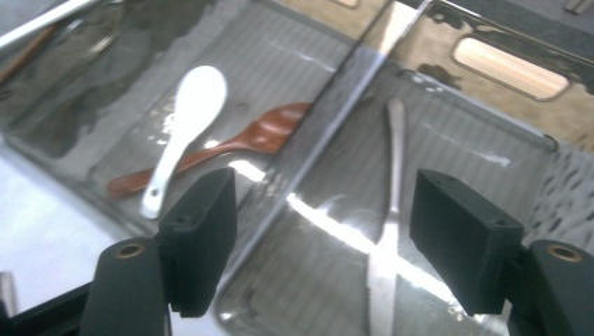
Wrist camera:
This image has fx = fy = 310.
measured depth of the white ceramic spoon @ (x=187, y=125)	0.255 m
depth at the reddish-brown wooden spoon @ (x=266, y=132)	0.247 m
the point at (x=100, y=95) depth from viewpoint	0.285 m
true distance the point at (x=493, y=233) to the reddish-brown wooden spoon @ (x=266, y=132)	0.197 m
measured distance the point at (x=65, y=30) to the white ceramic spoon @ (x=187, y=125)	0.196 m
